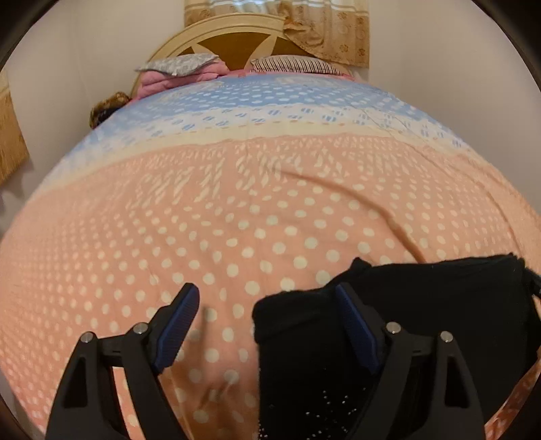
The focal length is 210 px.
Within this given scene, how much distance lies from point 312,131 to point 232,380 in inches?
13.61

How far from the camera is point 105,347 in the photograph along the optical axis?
0.182 ft

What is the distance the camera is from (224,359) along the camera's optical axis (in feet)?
0.353

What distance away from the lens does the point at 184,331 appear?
0.087 metres

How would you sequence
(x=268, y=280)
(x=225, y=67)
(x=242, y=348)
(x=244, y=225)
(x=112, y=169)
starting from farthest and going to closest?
(x=225, y=67) → (x=112, y=169) → (x=244, y=225) → (x=268, y=280) → (x=242, y=348)

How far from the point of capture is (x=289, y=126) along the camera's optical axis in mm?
330

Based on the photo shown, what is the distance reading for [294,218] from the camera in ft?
0.534

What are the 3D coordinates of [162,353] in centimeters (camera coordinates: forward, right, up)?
(6.1, -3.8, -4.5)

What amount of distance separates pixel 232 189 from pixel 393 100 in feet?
2.844

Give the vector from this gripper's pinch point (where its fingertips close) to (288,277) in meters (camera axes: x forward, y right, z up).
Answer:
(0.001, 0.016, 0.005)

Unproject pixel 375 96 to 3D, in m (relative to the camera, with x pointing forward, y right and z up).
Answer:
(0.617, 0.447, 0.544)

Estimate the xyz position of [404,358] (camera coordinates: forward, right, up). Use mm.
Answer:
(49, 49, -44)

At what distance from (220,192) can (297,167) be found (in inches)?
3.46

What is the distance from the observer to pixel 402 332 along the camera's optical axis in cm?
6.3

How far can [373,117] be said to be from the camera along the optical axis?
400 millimetres

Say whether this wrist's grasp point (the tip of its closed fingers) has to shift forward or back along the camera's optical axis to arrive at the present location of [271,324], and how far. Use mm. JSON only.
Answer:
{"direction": "back", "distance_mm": 24}

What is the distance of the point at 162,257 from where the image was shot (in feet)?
0.535

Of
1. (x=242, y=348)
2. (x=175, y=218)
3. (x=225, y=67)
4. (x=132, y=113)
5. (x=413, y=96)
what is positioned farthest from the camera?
(x=413, y=96)

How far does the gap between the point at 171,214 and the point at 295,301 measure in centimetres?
15.6

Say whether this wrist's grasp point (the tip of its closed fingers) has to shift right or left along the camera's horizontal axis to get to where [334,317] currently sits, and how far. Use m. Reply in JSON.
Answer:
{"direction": "right", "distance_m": 0.038}

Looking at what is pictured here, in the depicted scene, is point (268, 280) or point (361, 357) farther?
point (268, 280)

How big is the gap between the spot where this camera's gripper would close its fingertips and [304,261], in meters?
0.032

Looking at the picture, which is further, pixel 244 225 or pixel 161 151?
pixel 161 151

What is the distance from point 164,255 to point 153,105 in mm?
824

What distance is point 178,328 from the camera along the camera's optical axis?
8.0 cm

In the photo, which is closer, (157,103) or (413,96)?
(157,103)

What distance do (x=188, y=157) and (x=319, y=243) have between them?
233 mm
